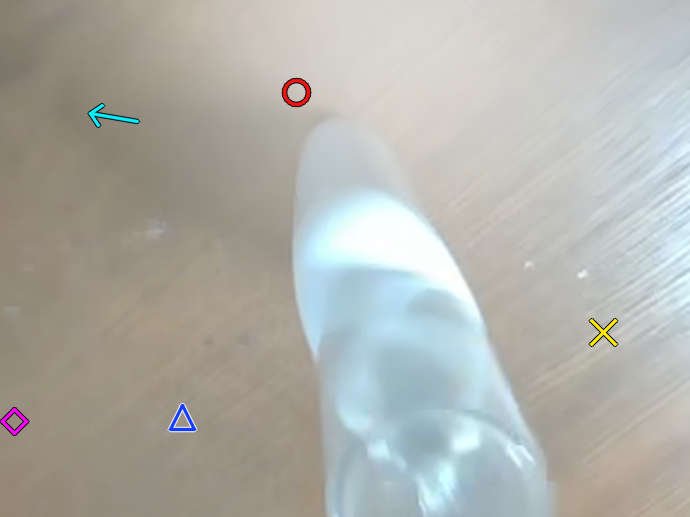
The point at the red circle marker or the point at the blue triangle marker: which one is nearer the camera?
The point at the red circle marker.
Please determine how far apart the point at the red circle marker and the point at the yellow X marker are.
About 12.6cm.
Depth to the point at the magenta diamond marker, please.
About 24.4cm.
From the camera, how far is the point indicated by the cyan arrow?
About 21.2cm.
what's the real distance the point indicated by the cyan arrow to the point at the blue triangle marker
About 10.6cm.
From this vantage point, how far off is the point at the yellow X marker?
About 24.4cm.
